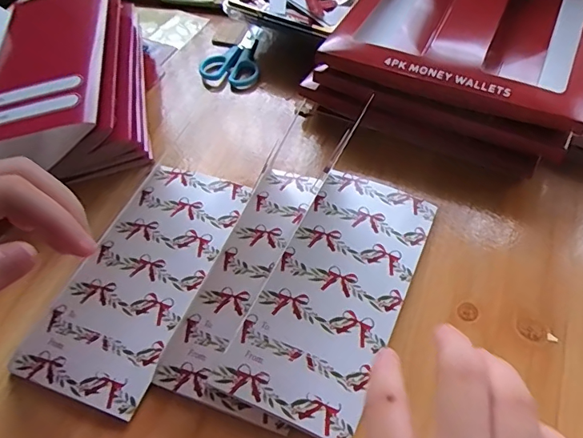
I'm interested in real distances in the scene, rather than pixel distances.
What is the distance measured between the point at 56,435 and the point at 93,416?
0.069ft

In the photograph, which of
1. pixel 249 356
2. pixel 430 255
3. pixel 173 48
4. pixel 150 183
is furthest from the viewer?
pixel 173 48

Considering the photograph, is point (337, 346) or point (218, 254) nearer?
point (337, 346)

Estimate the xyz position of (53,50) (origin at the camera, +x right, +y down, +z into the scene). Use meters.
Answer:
(-0.207, -0.148, 0.426)

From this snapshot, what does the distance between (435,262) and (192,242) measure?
0.17 meters

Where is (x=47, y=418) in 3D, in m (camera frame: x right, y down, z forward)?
(-0.137, 0.112, 0.272)

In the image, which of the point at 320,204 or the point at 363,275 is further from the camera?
the point at 320,204

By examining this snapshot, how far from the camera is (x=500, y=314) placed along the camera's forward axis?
0.28 meters

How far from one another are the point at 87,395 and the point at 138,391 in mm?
28

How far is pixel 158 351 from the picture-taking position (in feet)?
0.93

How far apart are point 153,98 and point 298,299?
0.818 feet

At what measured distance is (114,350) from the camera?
285 millimetres

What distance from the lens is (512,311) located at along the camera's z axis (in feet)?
0.93

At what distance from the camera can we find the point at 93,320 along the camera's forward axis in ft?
0.98

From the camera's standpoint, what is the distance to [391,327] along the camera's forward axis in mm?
279

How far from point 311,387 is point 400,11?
317 mm

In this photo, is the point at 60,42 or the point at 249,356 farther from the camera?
the point at 60,42

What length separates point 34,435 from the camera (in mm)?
268

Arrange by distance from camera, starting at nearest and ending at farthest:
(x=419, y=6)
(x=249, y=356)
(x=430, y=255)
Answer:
(x=249, y=356) → (x=430, y=255) → (x=419, y=6)

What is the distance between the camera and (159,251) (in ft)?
1.06

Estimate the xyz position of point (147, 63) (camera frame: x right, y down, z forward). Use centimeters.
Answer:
(-13.4, -14.5, 45.1)

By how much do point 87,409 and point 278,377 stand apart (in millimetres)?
109

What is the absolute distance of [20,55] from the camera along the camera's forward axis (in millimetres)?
397
